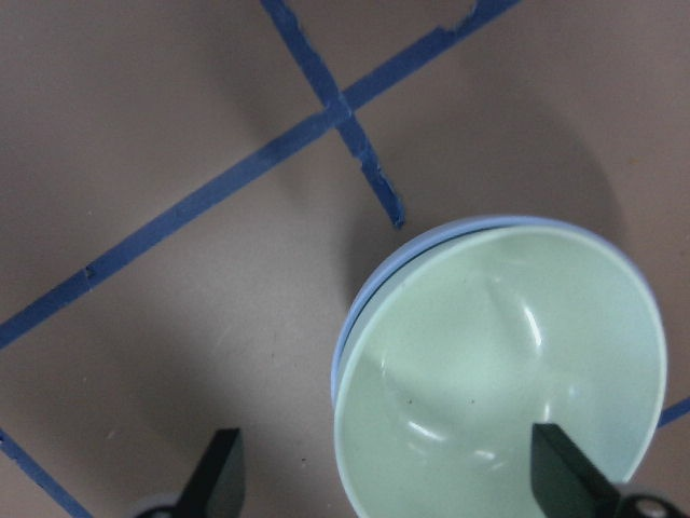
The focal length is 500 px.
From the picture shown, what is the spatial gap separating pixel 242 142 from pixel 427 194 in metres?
0.088

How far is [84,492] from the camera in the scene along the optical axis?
27.9 cm

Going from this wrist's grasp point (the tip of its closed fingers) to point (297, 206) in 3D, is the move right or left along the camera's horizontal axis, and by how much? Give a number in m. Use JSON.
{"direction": "left", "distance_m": 0.035}

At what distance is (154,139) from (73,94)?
0.037 m

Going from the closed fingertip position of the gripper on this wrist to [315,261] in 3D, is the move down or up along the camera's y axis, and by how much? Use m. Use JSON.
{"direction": "up", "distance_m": 0.056}

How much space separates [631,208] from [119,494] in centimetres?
31.1

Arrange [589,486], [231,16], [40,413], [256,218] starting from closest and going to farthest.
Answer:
1. [589,486]
2. [231,16]
3. [256,218]
4. [40,413]

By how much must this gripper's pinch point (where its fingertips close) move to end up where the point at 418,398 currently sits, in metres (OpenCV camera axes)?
(0.024, 0.012, 0.089)

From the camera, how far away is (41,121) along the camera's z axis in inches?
8.49

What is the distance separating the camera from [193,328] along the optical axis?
0.822 feet

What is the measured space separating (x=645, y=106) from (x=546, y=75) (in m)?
0.050

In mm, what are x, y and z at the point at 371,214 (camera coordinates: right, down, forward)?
(11, -21, 237)

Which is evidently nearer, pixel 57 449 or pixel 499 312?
pixel 499 312

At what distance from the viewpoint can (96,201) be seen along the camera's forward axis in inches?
8.97

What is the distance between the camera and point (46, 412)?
262 mm

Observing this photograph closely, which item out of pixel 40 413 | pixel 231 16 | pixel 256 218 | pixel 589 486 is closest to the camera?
pixel 589 486

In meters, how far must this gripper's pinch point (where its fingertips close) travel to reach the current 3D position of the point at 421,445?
0.096

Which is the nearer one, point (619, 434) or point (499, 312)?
point (619, 434)

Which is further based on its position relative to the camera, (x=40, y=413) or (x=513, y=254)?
(x=40, y=413)

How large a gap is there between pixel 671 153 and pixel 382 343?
16.3 centimetres

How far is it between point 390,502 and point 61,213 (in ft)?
0.639

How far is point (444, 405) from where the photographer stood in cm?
25.2

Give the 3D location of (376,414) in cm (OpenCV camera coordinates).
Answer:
(1.4, 7.3, 23.7)

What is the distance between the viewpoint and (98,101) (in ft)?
0.704

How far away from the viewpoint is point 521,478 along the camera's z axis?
237 millimetres

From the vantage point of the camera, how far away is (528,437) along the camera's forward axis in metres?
0.243

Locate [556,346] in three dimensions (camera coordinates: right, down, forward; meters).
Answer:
(0.099, 0.042, 0.238)
